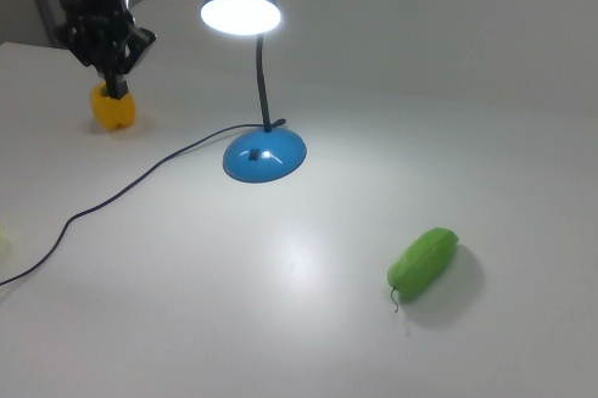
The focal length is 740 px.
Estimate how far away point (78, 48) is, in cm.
87.9
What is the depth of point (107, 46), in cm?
85.2
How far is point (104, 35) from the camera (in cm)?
84.0
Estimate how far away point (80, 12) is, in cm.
80.8
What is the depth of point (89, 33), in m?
0.851
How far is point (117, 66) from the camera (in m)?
0.877
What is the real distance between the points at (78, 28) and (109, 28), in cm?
3.7
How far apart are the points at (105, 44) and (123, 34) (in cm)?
2.7
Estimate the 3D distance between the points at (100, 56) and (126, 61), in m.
0.036
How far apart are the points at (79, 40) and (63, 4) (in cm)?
7.8
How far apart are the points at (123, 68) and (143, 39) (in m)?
0.052
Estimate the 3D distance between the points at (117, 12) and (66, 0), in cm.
5.5
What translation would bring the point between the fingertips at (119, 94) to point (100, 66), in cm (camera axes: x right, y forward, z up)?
-1.4, -3.5, 3.2
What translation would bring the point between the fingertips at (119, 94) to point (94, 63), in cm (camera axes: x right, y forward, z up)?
-2.4, -2.5, 3.6
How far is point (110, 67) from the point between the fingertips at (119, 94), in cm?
5.0
